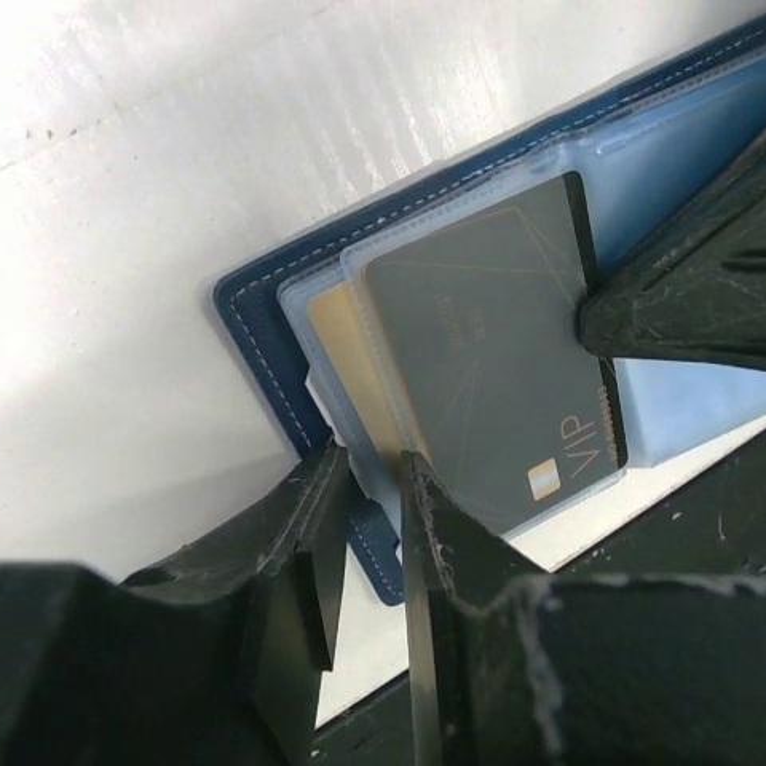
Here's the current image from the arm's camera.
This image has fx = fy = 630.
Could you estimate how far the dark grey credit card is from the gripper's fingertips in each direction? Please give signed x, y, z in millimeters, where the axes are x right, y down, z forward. 36, -12, 8
